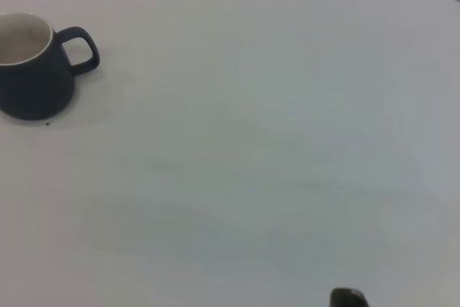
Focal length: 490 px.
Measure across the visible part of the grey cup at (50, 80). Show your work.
Physical size ≈ 10.2 cm
Edge pixels: (50, 26), (50, 117)
Size in the image = 117 − 26 = 91 px
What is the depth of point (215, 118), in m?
0.579
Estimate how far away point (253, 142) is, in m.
0.567
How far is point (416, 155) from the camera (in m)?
0.576
